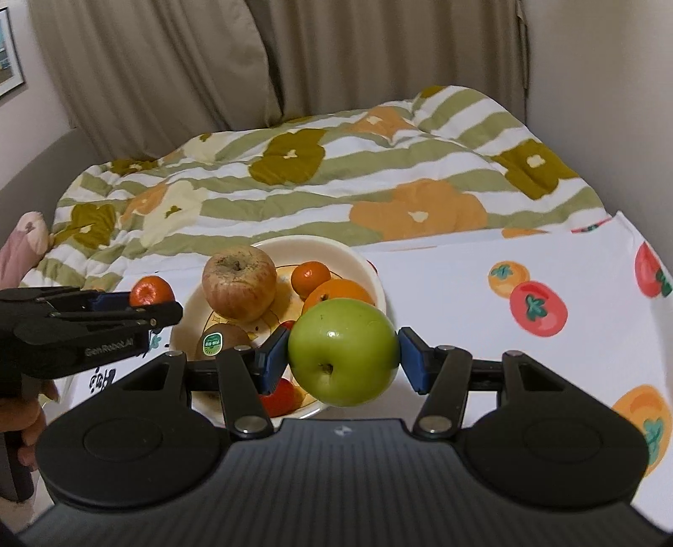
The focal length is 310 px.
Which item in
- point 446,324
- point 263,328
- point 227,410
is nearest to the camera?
point 227,410

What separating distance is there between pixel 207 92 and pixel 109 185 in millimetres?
568

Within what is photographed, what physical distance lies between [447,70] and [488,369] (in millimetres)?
1313

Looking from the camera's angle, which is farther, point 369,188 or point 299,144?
point 299,144

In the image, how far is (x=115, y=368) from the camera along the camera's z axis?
276 mm

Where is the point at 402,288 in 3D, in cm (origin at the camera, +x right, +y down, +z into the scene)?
(5.9, 2.8, 29.2)

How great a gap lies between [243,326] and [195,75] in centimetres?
121.8

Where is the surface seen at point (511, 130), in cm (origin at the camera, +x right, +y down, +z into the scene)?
(49.7, -37.4, 76.1)

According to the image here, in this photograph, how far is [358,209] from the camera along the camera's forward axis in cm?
67.3

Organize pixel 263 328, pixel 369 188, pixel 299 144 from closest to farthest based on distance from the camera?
pixel 263 328 → pixel 369 188 → pixel 299 144

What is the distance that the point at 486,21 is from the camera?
0.866 m

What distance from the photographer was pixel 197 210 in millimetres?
789

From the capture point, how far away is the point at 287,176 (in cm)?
83.8

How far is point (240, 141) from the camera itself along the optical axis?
1.035m

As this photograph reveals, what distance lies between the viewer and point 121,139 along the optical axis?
3.968 feet

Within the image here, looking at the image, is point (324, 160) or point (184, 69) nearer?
point (324, 160)

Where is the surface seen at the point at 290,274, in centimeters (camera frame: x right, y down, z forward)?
(-5.2, 1.7, 31.9)

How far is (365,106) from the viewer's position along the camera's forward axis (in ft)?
3.900

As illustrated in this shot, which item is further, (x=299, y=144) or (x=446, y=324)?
(x=299, y=144)

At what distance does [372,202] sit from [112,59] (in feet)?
4.495

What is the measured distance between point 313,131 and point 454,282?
74.9 centimetres

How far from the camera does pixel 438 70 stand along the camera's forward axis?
1057mm

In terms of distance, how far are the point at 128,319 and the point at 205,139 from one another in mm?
1190
